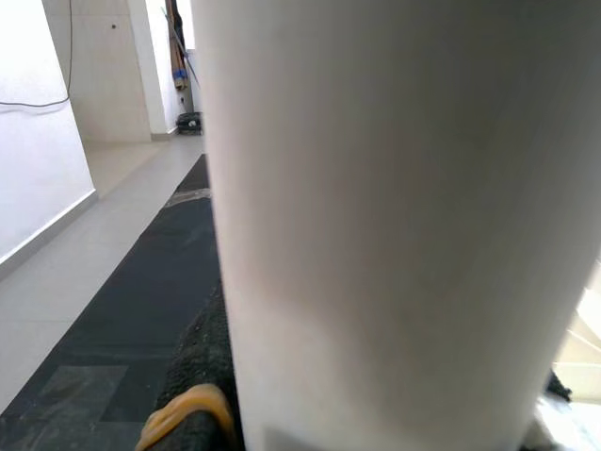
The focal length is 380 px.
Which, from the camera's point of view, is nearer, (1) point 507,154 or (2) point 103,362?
(1) point 507,154

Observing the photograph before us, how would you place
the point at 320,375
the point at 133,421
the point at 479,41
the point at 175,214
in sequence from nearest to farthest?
the point at 479,41, the point at 320,375, the point at 133,421, the point at 175,214

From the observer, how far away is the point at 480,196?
4.3 cm

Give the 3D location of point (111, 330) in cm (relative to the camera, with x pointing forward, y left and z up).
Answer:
(35.7, 17.7, -9.8)

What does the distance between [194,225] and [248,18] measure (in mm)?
509

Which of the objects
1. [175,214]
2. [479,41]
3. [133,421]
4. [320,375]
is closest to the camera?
[479,41]

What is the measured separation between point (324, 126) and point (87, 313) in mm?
409

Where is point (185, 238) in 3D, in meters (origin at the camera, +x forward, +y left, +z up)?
(0.501, 0.151, -0.017)

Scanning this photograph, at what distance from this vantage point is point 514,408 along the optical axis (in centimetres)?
6.1

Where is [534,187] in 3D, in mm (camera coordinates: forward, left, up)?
(43, -27, 4)

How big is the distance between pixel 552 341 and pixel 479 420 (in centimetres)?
1.7

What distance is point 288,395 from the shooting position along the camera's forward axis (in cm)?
6.2

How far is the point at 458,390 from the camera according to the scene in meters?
0.057

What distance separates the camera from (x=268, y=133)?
4.6 centimetres

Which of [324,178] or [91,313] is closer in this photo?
[324,178]

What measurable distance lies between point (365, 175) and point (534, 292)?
1.13 inches

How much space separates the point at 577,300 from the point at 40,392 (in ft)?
1.194

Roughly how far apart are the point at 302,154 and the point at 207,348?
43 millimetres

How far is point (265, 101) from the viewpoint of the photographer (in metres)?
0.045

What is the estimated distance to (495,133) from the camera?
0.131 feet

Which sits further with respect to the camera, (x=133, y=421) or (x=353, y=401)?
(x=133, y=421)

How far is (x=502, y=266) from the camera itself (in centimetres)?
4.7

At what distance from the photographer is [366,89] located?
4.1cm
